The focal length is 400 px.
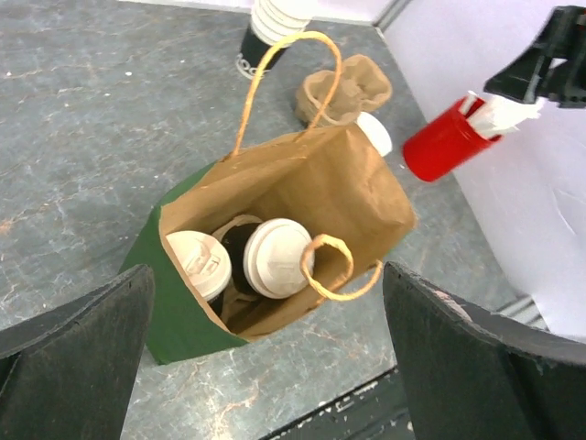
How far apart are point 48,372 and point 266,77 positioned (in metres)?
0.719

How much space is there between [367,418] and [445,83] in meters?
0.730

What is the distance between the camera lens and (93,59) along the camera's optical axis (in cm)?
57.5

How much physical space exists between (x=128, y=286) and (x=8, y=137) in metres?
0.488

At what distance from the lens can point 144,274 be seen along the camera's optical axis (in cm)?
13.3

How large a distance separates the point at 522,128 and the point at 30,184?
0.861 metres

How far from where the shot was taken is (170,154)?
1.894 ft

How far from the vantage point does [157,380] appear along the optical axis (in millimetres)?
456

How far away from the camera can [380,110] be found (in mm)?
860

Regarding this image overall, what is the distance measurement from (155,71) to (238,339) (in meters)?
0.506

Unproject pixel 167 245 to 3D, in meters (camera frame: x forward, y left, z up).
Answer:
(0.264, 0.086, -0.017)

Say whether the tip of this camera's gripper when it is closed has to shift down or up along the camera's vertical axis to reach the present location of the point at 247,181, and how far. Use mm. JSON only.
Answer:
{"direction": "up", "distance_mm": 58}

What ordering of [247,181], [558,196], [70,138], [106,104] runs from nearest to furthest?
[247,181] < [70,138] < [106,104] < [558,196]

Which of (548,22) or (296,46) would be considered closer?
(548,22)

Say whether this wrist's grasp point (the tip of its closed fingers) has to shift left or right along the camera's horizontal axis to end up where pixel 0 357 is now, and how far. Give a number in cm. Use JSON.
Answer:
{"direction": "left", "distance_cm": 3.9}

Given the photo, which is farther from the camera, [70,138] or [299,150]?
[70,138]

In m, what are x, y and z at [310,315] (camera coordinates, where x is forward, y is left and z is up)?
(0.588, -0.026, -0.142)

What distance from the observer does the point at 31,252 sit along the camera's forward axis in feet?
1.449

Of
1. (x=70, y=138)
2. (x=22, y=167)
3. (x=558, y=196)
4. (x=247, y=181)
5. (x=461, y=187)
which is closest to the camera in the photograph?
(x=247, y=181)

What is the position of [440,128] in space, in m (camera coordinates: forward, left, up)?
(0.756, -0.276, 0.171)

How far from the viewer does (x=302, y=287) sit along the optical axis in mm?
437

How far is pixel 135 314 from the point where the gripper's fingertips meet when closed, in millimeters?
49

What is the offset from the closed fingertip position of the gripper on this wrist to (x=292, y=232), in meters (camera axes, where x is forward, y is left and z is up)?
(0.293, -0.009, 0.005)

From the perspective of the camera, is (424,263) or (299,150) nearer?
(299,150)

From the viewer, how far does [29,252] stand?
441 mm

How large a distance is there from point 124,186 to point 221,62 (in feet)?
0.997

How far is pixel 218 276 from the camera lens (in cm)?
38.1
